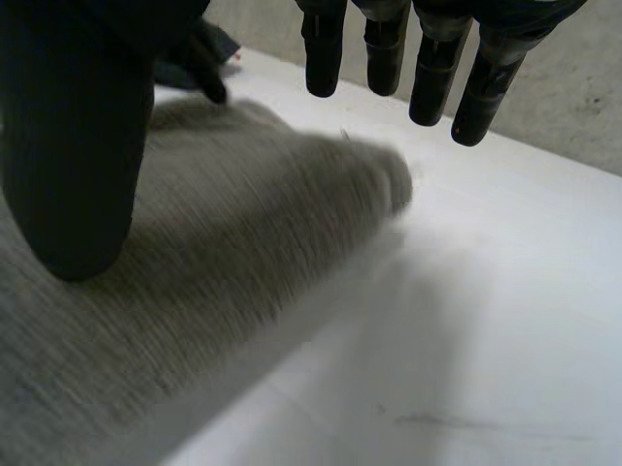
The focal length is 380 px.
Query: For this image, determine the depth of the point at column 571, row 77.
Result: About 0.49 m.
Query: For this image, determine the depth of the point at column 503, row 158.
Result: About 0.46 m.
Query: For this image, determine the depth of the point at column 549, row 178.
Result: About 0.43 m.
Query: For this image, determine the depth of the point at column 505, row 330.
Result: About 0.20 m.
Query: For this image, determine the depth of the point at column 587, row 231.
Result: About 0.32 m.
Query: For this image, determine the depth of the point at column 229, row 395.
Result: About 0.14 m.
